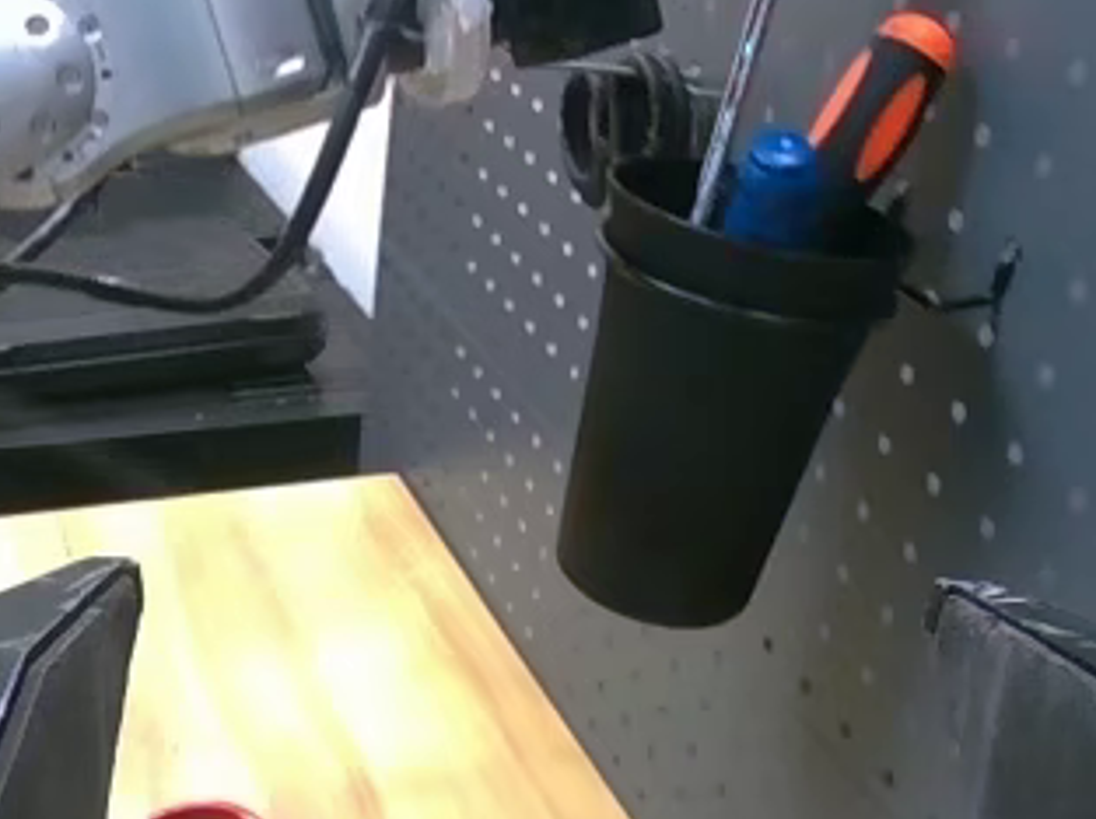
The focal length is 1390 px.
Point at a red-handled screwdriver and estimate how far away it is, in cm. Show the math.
Location: (877, 106)
Edge pixels: (828, 98), (908, 148)
Span in the image = sqrt((908 - 828)**2 + (148 - 98)**2) = 94 px
Actual span ~ 2.5 cm
Depth = focal length * actual span / span in the image = 1390 * 2.5 / 94 = 37.0 cm
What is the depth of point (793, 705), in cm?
49.1
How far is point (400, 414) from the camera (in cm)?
81.7
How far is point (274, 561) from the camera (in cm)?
75.1
